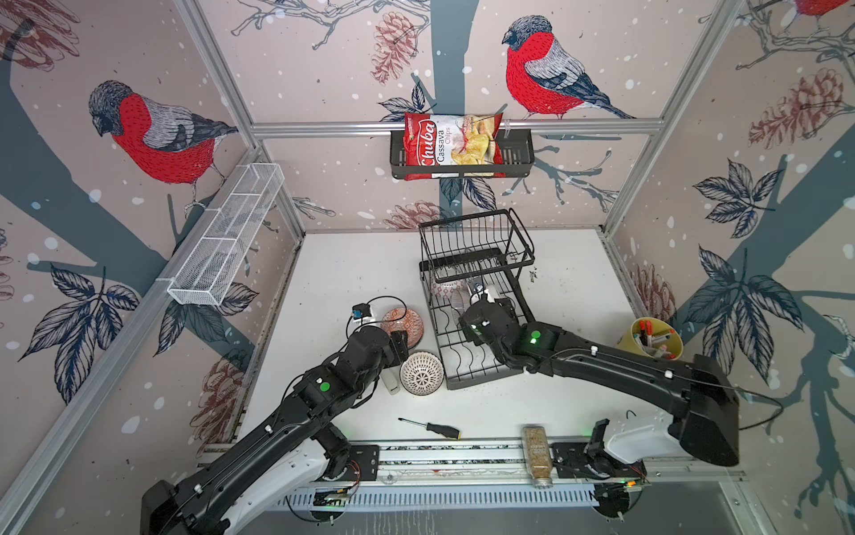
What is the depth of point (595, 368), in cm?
48.9
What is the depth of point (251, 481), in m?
0.455
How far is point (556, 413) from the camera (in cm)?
82.4
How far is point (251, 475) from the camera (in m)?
0.449
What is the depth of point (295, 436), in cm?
48.4
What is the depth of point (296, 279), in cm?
110.8
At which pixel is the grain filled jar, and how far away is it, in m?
(535, 442), 0.731 m
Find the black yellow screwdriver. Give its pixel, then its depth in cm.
(450, 432), 77.6 cm
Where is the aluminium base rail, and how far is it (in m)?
(485, 473), 0.737 m
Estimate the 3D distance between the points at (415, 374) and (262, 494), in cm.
41.7
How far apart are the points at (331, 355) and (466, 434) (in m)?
0.416
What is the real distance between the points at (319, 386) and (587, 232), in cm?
107.7
